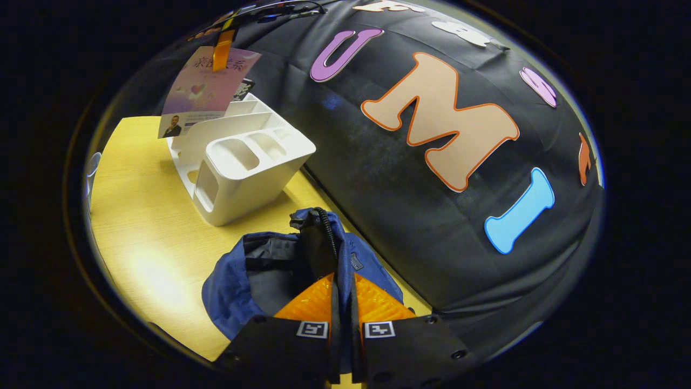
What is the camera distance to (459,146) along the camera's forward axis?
1.046 ft

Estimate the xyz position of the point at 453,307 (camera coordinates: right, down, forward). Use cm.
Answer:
(40.2, 45.6, 42.1)

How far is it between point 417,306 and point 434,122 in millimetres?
646

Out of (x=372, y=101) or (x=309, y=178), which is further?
(x=309, y=178)

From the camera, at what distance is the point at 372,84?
1.204 feet

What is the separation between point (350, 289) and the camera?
108 millimetres

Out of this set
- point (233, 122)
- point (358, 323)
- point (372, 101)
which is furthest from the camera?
point (372, 101)

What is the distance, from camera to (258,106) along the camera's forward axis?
14.71 inches

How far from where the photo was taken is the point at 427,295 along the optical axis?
1.569 ft

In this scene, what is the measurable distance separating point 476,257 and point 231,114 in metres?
0.799

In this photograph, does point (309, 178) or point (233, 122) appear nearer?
point (233, 122)

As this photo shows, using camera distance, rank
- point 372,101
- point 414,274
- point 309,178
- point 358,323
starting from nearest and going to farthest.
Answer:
1. point 358,323
2. point 372,101
3. point 414,274
4. point 309,178

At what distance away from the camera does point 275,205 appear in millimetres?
417

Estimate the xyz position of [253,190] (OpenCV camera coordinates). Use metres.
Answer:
(-0.164, -0.017, 0.277)

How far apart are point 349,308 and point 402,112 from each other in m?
0.435

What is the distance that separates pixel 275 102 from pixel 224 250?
2.199ft

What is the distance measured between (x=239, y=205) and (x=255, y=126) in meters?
0.243

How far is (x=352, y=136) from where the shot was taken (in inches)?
17.87

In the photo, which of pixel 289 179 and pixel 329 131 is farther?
pixel 329 131

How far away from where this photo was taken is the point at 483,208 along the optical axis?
0.330m

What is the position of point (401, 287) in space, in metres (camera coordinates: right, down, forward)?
(0.188, 0.336, 0.491)

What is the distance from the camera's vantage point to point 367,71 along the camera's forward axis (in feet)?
1.167

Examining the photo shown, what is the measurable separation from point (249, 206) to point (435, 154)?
435 millimetres
